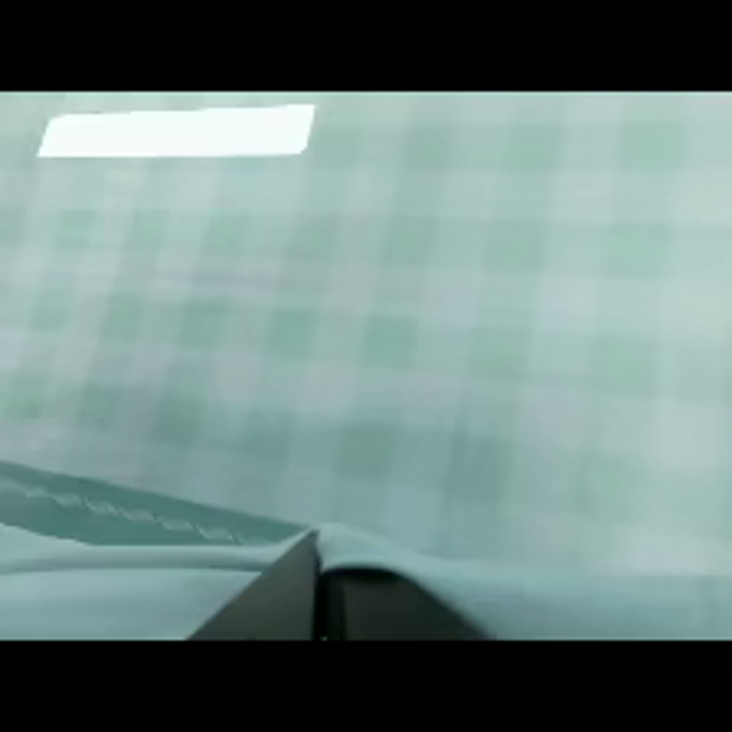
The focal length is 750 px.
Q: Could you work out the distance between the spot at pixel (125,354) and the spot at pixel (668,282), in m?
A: Roughly 0.409 metres in a straight line.
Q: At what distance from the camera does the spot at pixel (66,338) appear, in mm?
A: Its depth is about 643 millimetres.
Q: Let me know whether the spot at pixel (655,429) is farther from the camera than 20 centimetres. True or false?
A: True.
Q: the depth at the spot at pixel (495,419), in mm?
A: 500 millimetres or so.
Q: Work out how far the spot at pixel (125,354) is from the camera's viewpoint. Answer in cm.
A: Roughly 61.8 centimetres from the viewpoint.
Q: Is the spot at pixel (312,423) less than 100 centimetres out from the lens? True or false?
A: True.
